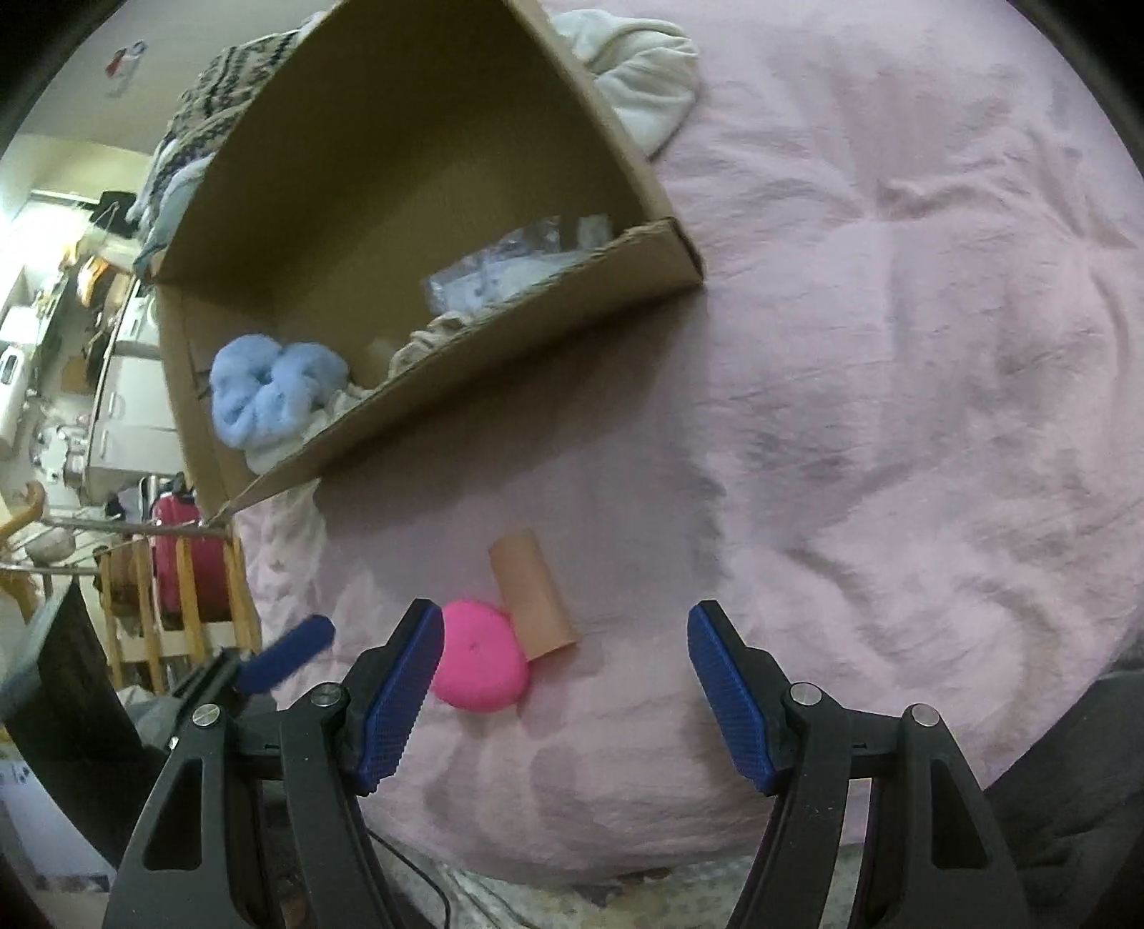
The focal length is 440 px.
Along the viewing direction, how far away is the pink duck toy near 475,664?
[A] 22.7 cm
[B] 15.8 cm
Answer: B
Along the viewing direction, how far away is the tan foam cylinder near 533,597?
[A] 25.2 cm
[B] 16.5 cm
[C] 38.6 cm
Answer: B
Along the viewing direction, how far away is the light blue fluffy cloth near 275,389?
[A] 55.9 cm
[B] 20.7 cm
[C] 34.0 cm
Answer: B
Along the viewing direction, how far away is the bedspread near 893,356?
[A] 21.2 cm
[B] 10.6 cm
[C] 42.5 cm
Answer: B
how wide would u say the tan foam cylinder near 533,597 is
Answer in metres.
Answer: 0.022 m
